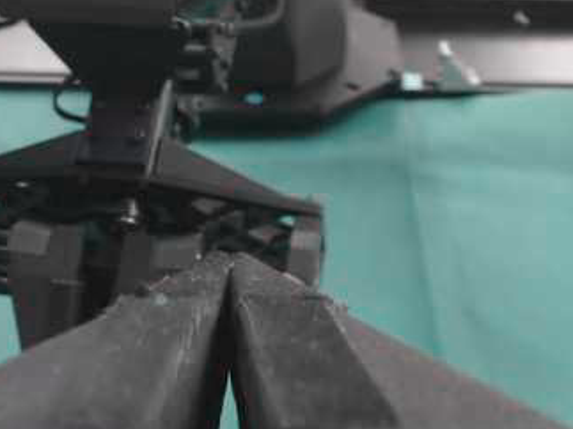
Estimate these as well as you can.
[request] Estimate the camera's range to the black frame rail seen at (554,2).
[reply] 88.1 centimeters
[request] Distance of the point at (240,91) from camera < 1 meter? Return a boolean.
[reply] true
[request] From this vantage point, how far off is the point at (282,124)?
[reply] 73.1 centimeters
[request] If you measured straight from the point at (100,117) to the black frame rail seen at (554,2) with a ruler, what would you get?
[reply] 59.1 centimeters
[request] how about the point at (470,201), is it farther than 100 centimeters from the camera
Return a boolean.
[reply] false
